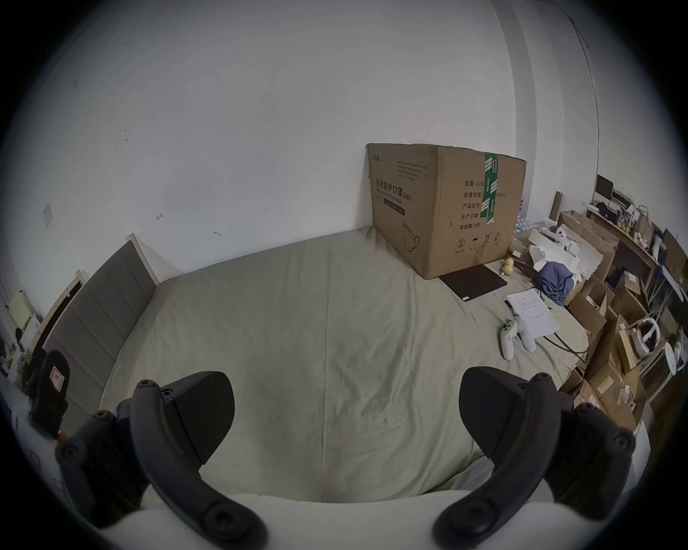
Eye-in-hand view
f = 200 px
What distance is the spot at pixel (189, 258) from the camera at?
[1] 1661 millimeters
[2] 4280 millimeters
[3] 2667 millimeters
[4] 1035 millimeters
[4]
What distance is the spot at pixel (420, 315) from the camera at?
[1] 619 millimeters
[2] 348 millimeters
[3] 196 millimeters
[1]
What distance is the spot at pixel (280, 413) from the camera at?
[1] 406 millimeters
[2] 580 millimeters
[1]
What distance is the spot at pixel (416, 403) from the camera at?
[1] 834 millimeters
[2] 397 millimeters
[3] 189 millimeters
[2]
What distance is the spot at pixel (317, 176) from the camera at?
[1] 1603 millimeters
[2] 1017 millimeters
[2]
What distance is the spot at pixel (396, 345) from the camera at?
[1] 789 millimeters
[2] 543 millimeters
[2]
